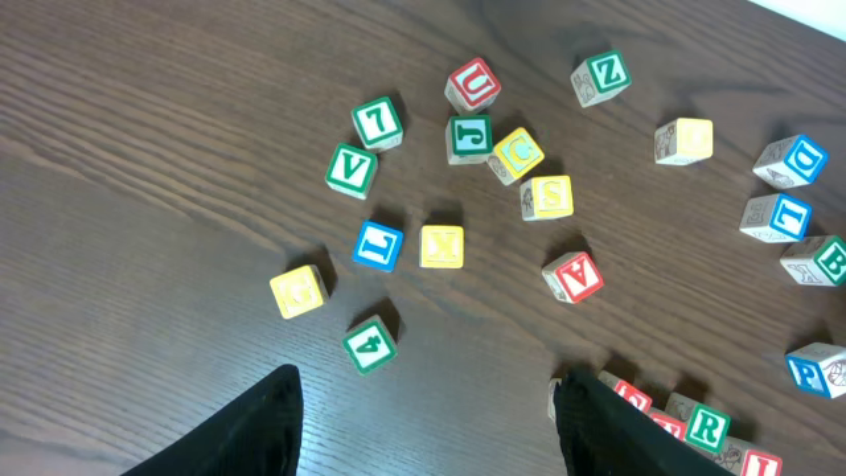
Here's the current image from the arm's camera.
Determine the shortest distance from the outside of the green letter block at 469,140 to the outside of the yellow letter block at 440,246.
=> 0.052 m
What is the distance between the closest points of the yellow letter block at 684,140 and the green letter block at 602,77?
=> 0.046 m
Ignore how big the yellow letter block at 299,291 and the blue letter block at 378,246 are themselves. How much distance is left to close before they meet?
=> 0.027 m
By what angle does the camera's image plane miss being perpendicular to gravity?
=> 5 degrees
